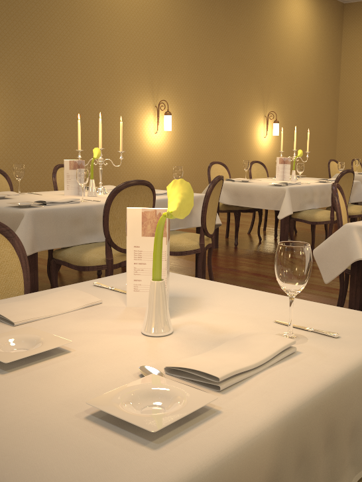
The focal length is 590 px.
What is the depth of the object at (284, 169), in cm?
691.5
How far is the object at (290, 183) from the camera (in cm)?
636.7
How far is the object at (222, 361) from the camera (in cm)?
122.7
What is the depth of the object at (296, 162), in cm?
686.3
